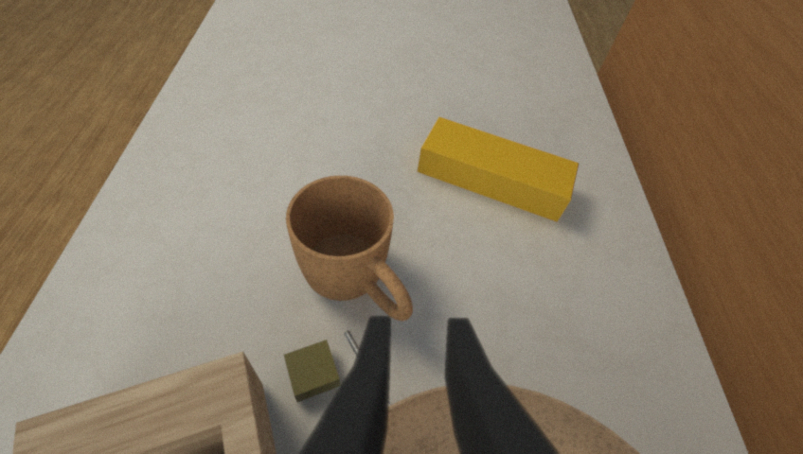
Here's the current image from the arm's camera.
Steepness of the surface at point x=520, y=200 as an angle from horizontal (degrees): 90°
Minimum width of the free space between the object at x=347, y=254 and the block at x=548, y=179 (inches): 4 inches
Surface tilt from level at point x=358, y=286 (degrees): 84°
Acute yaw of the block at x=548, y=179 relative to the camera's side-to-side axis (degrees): 22°
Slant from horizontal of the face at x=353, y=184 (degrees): 89°
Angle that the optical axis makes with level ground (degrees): 53°
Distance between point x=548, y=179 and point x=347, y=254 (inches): 7 inches
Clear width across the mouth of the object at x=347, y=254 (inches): 3 inches
